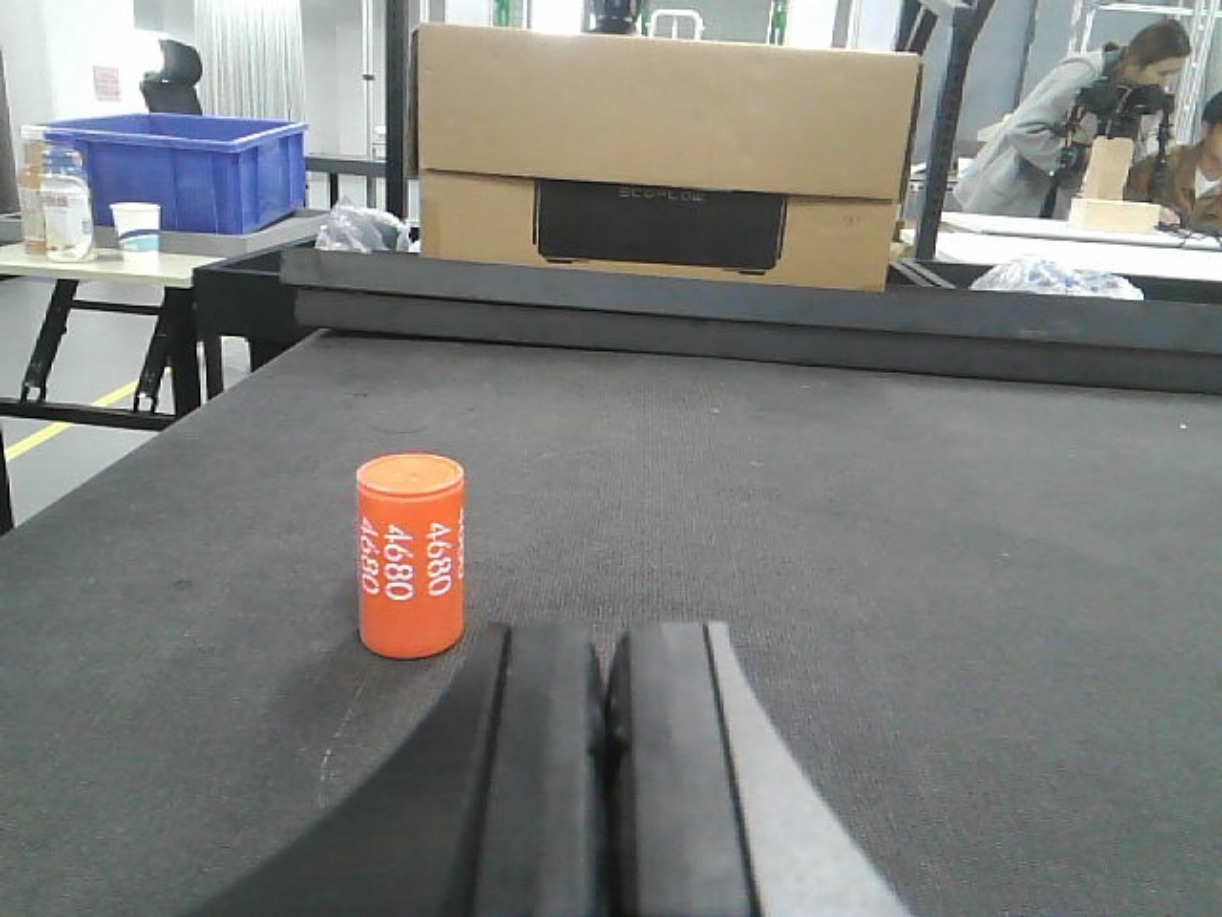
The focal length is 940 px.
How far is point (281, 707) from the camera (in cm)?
38.4
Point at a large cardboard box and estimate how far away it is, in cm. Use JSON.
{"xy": [661, 151], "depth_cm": 90.0}
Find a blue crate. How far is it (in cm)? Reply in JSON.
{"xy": [182, 167], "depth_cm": 152.2}
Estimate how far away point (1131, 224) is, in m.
2.73
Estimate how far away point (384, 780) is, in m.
0.08
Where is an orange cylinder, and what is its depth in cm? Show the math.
Pixel: (411, 556)
Opposite edges: (411, 453), (411, 658)
Size in pixels = 658 - 453 = 205 px
True size ≈ 9.0 cm
Distance from the camera = focal length × true size / size in pixels = 940 × 9.0 / 205 = 41.3 cm
